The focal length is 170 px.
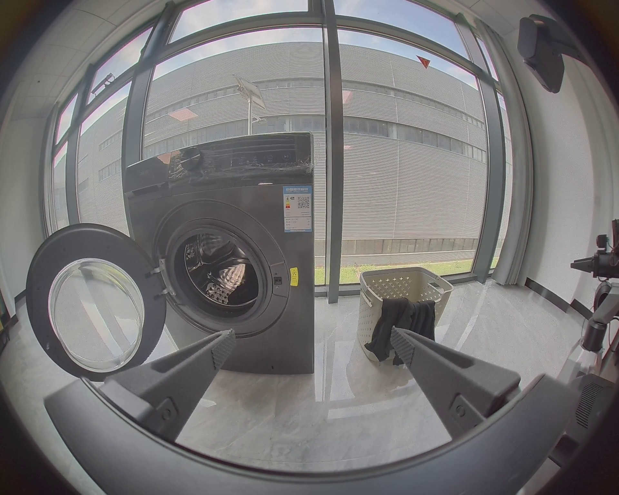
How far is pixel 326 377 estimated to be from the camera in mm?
579

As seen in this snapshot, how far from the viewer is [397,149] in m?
0.913

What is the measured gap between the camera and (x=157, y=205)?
360 millimetres

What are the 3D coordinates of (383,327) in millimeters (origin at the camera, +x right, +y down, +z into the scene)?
(254, 270, 508)

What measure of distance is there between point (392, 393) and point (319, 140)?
4.260 feet

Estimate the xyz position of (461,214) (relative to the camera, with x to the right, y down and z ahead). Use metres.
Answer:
(1.267, -0.276, 1.074)

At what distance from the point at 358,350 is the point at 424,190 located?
111.2 cm

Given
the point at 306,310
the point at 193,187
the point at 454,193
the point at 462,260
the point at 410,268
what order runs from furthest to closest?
the point at 462,260
the point at 454,193
the point at 410,268
the point at 306,310
the point at 193,187

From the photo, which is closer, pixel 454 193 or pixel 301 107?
pixel 301 107

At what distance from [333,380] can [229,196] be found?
2.458ft

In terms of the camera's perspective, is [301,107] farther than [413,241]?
No

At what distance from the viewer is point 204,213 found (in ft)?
1.254

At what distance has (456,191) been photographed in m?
1.012

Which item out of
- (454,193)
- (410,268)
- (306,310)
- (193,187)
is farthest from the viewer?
(454,193)

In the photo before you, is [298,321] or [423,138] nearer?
[298,321]

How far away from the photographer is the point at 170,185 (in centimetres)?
34.1

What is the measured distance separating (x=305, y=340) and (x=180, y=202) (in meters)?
0.557

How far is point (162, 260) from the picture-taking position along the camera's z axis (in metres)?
0.420

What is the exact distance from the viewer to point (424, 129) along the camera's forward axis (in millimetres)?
855

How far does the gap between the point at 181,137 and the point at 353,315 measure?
5.296 feet

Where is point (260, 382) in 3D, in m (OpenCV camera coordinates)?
(-0.199, 0.546, 0.548)

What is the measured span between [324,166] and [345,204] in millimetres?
269

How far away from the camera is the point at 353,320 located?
3.020ft
